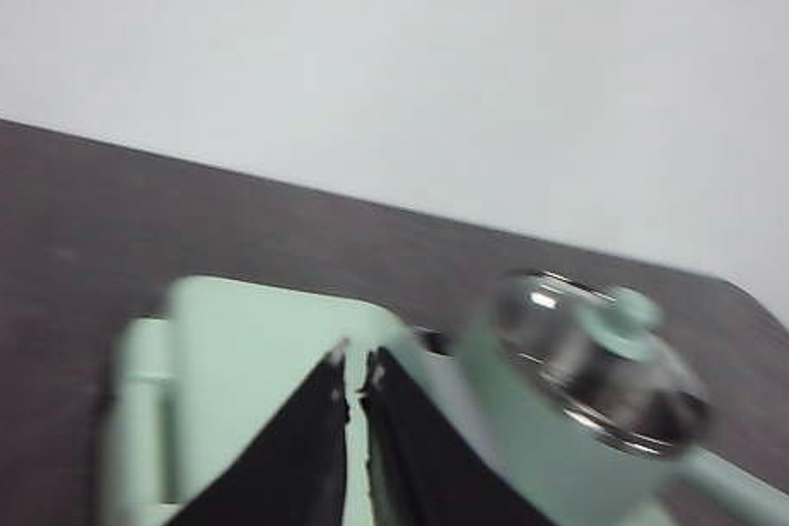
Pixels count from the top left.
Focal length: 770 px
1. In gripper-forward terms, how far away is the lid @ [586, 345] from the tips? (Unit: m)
0.31 m
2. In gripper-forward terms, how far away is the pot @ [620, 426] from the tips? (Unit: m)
0.25 m
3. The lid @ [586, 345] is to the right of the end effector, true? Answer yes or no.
Yes
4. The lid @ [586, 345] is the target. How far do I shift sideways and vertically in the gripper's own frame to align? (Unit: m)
0.14 m to the right, then 0.19 m down
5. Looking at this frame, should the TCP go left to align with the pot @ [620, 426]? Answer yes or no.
No
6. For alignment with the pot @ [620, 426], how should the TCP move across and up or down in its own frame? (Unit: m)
0.14 m to the right, then 0.20 m down
